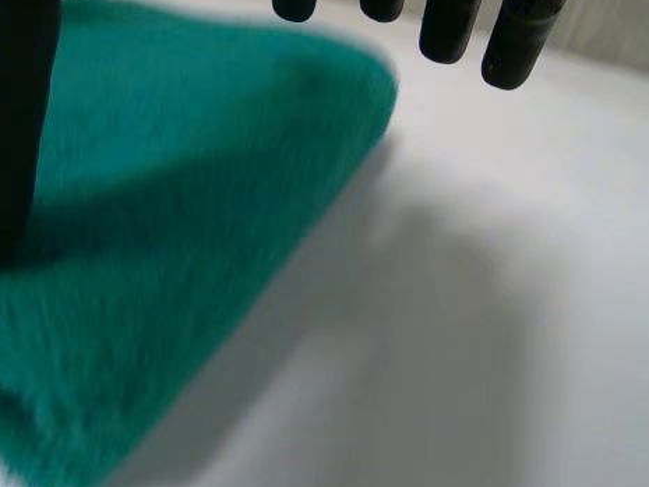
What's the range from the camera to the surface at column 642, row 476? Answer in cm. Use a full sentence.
The camera is separated from the surface at column 642, row 476 by 18.2 centimetres.
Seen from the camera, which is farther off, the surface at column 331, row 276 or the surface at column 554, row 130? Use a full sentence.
In this photo, of the surface at column 331, row 276 and the surface at column 554, row 130, the more distant one is the surface at column 554, row 130.
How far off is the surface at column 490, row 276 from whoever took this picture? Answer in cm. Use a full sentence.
Relative to the camera, the surface at column 490, row 276 sits at a depth of 24.2 centimetres.
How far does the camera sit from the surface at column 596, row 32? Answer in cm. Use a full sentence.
The camera is separated from the surface at column 596, row 32 by 54.1 centimetres.
